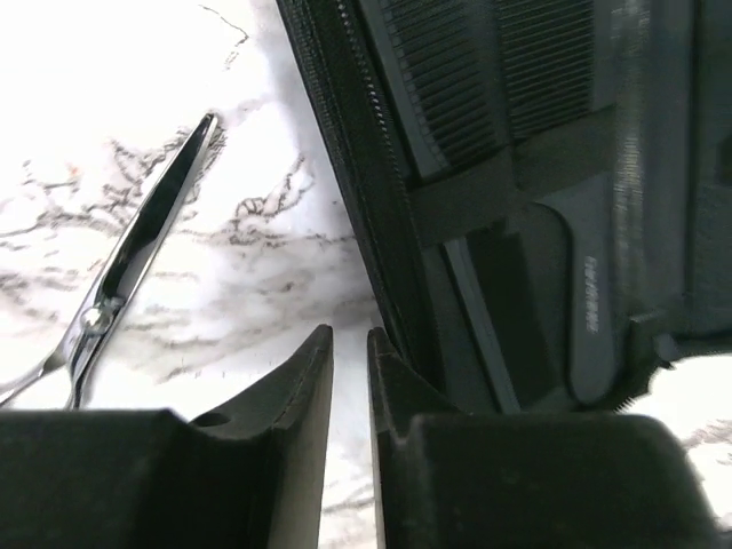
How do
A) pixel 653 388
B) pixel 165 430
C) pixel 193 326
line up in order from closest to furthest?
pixel 165 430 < pixel 193 326 < pixel 653 388

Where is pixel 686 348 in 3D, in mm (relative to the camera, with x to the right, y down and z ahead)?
(130, 28, 182)

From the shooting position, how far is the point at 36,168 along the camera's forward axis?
0.123m

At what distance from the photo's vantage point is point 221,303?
14.9 cm

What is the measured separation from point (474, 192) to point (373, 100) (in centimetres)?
3.9

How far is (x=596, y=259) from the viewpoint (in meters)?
0.153

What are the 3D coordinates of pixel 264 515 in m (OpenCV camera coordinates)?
(-0.015, 0.033, 0.062)

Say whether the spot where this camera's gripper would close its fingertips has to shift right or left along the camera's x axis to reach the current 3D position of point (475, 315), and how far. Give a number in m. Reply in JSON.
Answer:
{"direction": "right", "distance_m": 0.040}

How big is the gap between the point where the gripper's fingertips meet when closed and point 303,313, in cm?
1.9

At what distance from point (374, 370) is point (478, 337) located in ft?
0.176

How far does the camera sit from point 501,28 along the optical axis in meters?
0.118

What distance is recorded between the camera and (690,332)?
182 mm

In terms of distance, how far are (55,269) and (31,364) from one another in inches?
1.40

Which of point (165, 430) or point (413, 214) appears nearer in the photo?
point (165, 430)

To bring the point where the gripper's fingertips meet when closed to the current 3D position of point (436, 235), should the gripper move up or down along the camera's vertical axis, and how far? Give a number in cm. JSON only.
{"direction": "up", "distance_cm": 3.2}

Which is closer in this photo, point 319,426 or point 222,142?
point 319,426

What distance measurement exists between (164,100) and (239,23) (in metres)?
0.029

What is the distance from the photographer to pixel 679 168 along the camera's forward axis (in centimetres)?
15.2

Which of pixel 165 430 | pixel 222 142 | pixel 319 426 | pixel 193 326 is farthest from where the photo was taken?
pixel 193 326

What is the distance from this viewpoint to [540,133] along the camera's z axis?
0.431ft

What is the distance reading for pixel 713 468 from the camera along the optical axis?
23.7 centimetres

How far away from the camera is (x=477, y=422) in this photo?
0.111ft

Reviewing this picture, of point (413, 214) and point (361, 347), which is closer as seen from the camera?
point (413, 214)

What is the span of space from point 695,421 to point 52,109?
0.956ft

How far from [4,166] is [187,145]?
4.9 cm

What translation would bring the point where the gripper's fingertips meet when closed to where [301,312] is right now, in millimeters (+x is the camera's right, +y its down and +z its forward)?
(-17, -7, 7)

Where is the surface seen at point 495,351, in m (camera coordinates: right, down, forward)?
(0.043, 0.024, 0.151)
